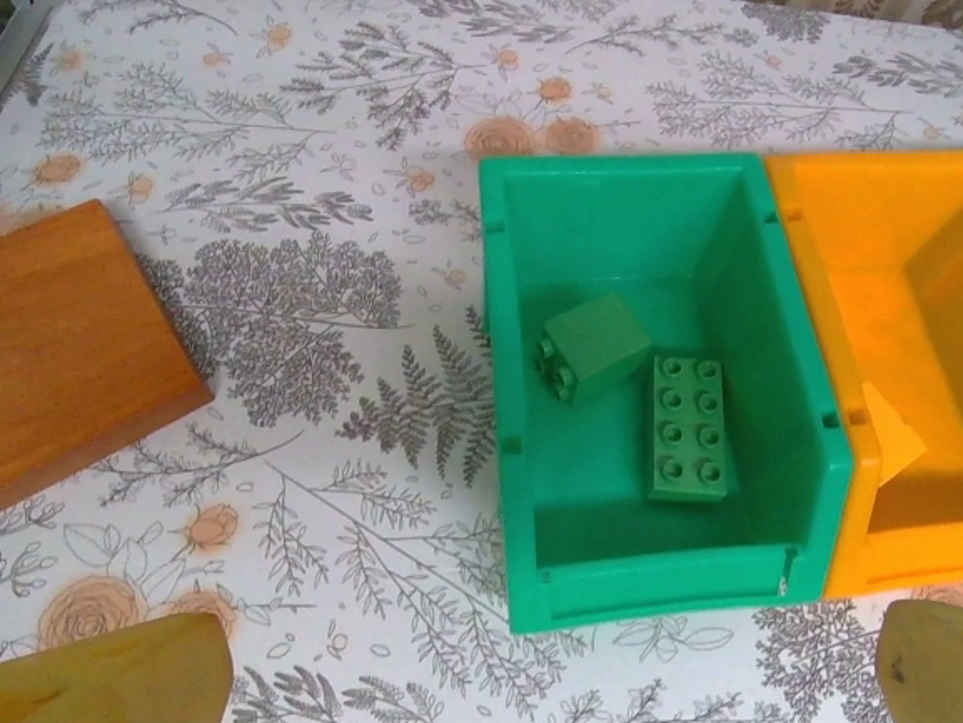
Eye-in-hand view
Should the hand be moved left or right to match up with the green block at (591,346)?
Right, that's it.
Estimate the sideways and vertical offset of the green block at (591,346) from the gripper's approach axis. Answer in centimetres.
Move 2 cm right and 3 cm down.
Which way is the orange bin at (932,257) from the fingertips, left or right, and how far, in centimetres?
20 cm right, approximately.
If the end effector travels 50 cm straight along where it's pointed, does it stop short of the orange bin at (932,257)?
No
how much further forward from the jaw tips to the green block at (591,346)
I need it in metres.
I'd say 0.20 m.
